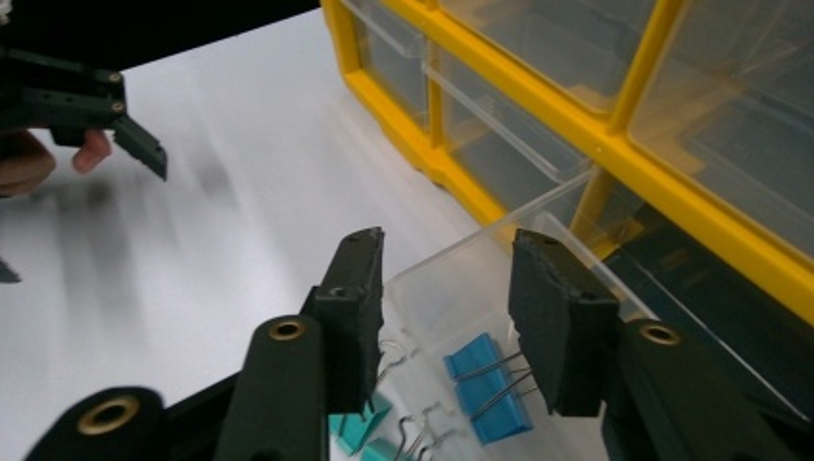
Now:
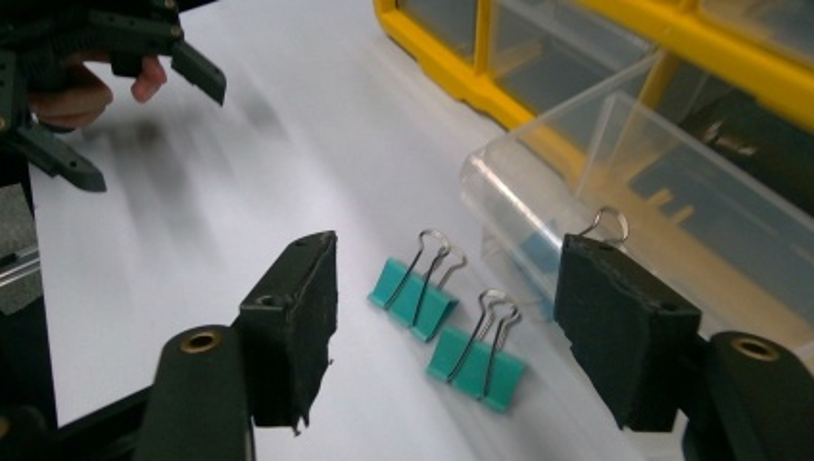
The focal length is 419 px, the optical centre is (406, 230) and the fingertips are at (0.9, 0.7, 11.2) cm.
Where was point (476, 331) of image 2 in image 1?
[400, 451]
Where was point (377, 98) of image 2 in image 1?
[334, 164]
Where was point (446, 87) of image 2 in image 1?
[405, 154]
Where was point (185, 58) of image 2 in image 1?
[126, 136]
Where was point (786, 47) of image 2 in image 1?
[709, 188]
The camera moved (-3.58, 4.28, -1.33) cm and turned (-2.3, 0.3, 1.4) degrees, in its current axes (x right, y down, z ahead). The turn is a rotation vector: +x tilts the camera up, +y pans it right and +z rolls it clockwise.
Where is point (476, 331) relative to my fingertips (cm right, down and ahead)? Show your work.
Same point in image 1: (400, 451)
Lens distortion: small
With the camera's turn undone = (400, 451) rotated by (2.3, -0.3, -1.4) degrees = (403, 430)
Shift in y = 430 − 331 = 99 px
Pixels from centre = 430 − 230 = 200 px
Depth = (focal length × move down − pixels from centre × move ahead) / shift = (419 × 4.28 − 200 × (-1.33)) / 99 = (1793.32 − (-266)) / 99 = 2059.32 / 99 = 20.8 cm
Right of the camera = (x − centre x) × depth / focal length = (476 − 406) × 20.8 / 419 = 3.5 cm
Down from the camera = (y − centre y) × depth / focal length = (331 − 230) × 20.8 / 419 = 5.0 cm
From the fingertips = (right, down, depth) − fingertips = (3.5, 5.0, 20.8) − (0.9, 0.7, 11.2) = (2.6, 4.3, 9.6) cm
Is that point where the fingertips would close? no
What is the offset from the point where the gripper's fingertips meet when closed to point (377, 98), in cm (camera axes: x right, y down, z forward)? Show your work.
Same point in image 1: (334, 164)
Lens distortion: small
With the camera's turn undone = (334, 164) rotated by (2.3, -0.3, -1.4) degrees = (329, 148)
Shift in y = 148 − 98 = 50 px
Pixels from centre = 148 − 230 = -82 px
Depth = (focal length × move down − pixels from centre × move ahead) / shift = (419 × 4.28 − (-82) × (-1.33)) / 50 = (1793.32 − 109.06) / 50 = 1684.26 / 50 = 33.7 cm
Right of the camera = (x − centre x) × depth / focal length = (377 − 406) × 33.7 / 419 = -2.3 cm
Down from the camera = (y − centre y) × depth / focal length = (98 − 230) × 33.7 / 419 = -10.6 cm
From the fingertips = (right, down, depth) − fingertips = (-2.3, -10.6, 33.7) − (0.9, 0.7, 11.2) = (-3.2, -11.3, 22.5) cm
Is that point where the fingertips would close? no
